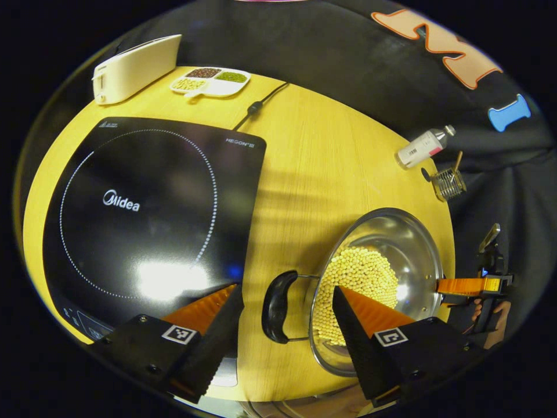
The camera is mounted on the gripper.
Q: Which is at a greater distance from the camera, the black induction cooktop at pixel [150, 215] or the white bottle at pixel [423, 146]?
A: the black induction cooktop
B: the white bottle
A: B
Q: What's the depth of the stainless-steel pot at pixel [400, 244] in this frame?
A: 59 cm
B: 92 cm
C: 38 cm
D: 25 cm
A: D
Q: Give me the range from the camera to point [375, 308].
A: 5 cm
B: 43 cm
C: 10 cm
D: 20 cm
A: C
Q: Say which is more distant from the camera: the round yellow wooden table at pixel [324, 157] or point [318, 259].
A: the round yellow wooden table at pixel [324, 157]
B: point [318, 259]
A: A
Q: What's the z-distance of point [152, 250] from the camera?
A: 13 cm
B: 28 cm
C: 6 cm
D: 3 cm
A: A
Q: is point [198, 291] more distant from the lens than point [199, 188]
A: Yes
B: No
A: B
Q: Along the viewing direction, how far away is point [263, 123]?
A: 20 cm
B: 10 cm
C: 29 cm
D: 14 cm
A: C
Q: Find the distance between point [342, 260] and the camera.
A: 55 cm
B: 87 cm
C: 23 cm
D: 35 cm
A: C
